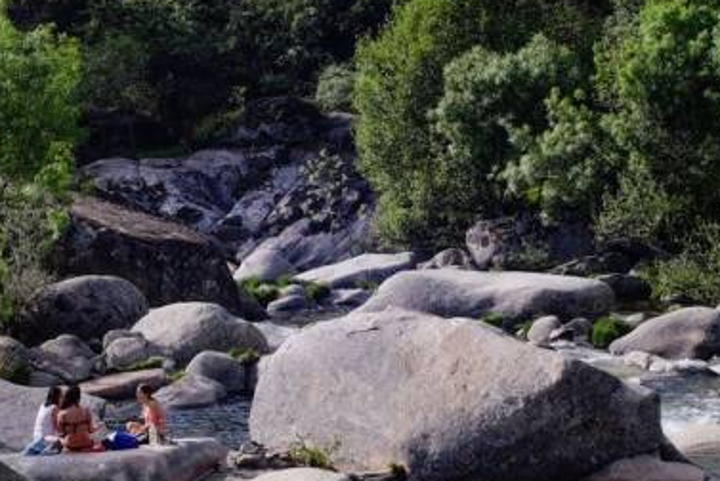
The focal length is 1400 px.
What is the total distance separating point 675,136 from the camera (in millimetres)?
42986

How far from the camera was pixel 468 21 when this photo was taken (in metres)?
55.6

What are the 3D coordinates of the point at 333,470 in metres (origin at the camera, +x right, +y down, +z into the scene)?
(-0.40, 3.44, 20.80)

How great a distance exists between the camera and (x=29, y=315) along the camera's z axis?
36.3 meters

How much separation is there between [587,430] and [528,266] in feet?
95.8

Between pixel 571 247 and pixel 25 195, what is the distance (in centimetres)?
2071

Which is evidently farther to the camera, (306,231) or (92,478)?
(306,231)

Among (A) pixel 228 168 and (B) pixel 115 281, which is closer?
(B) pixel 115 281

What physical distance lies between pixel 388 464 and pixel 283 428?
8.23 feet

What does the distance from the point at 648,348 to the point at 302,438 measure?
13272 mm

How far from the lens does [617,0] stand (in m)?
54.0

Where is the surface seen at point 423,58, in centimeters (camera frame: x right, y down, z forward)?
(247, -715, 5510)

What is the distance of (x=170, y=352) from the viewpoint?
110ft

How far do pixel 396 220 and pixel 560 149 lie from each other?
9816 mm

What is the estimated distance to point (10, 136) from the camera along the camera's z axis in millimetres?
37380

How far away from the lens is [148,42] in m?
71.4

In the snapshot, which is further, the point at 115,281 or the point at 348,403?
the point at 115,281

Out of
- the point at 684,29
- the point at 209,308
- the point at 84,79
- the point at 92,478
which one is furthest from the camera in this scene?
the point at 84,79

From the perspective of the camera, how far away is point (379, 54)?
5649 cm

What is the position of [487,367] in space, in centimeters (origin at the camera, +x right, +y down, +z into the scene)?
(186, 185, 2029)

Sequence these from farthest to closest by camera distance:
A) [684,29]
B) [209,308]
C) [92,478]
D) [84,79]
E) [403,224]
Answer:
[84,79]
[403,224]
[684,29]
[209,308]
[92,478]

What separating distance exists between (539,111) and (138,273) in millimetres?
16481

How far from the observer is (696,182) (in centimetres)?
4282
